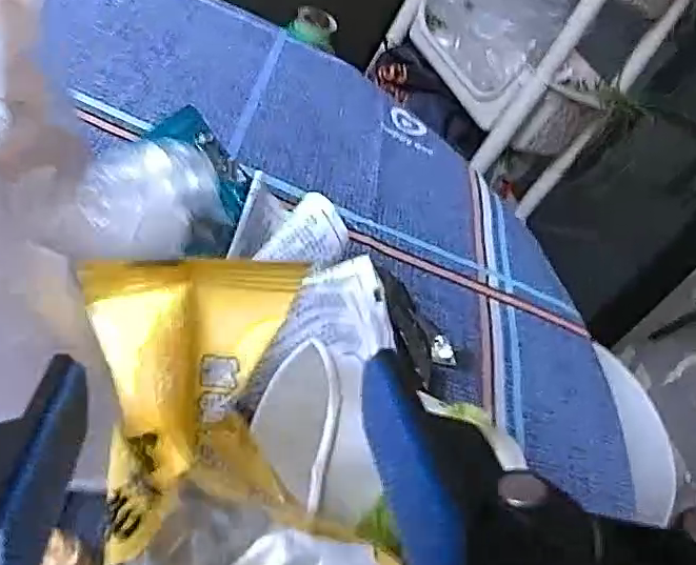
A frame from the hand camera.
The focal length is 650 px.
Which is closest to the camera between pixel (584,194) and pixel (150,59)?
That's pixel (150,59).
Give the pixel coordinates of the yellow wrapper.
(185,344)
